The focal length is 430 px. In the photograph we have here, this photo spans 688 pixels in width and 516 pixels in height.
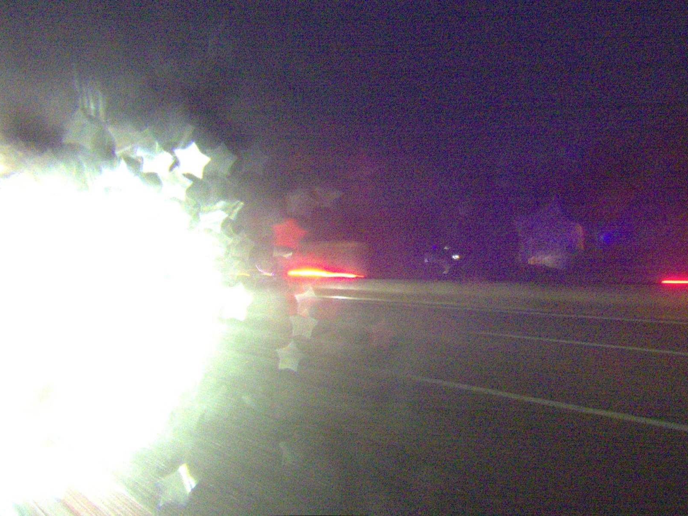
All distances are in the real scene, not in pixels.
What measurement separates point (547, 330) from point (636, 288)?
4.31m

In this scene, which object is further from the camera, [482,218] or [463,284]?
[482,218]

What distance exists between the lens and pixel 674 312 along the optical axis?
10.7 meters

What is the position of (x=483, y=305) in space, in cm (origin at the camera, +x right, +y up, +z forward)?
(432, -141, 1352)

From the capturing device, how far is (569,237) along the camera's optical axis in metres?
37.5

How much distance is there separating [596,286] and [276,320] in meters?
8.63

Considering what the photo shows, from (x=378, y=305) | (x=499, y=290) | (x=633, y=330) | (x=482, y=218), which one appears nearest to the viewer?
(x=633, y=330)

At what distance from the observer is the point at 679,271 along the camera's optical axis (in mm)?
14771

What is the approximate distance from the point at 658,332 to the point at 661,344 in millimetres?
1365

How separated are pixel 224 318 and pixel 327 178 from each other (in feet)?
33.0

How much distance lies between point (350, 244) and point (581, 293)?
88.0 feet

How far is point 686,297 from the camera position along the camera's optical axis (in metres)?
10.8

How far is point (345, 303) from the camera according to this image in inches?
591

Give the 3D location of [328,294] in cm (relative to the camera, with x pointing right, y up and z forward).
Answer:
(-64, -146, 1747)

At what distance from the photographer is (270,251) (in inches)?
1750

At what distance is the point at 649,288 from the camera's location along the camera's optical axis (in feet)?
36.8

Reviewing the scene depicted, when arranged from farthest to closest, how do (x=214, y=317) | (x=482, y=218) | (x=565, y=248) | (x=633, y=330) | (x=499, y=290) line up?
(x=482, y=218)
(x=565, y=248)
(x=499, y=290)
(x=214, y=317)
(x=633, y=330)

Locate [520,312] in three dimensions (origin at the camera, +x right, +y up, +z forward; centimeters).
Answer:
(492, -147, 1223)

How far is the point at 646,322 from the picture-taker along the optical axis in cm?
1028

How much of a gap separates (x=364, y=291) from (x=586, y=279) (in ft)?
24.5

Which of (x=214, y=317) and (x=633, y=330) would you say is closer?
(x=633, y=330)

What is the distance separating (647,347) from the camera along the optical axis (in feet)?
23.6

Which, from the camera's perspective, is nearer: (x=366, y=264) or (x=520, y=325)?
(x=520, y=325)
